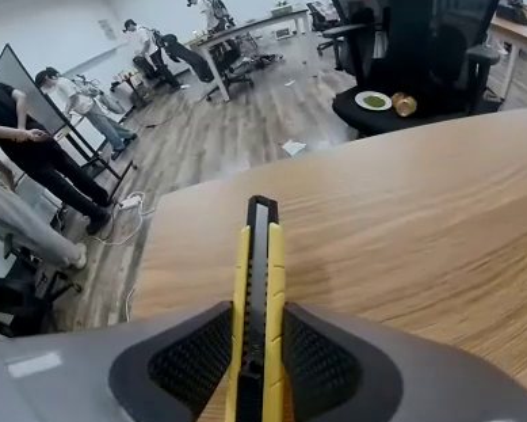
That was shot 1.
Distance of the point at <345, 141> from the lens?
Approx. 132 cm.
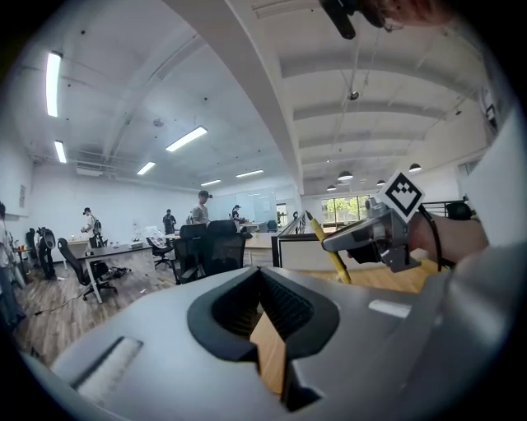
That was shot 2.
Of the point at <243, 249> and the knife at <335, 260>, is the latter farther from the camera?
No.
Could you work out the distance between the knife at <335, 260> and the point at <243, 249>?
Approx. 130 cm.
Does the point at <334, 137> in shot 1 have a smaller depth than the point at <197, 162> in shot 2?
Yes.
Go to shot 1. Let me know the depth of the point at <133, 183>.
Approx. 195 cm.
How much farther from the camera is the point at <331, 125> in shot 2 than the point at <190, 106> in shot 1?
47 cm.
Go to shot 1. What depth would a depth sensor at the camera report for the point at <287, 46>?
Approx. 334 cm.
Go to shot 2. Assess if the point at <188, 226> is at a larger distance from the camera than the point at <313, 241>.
Yes.
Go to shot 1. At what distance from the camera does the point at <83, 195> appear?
Approx. 149 cm.
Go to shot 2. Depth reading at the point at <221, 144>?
Approx. 402 cm.
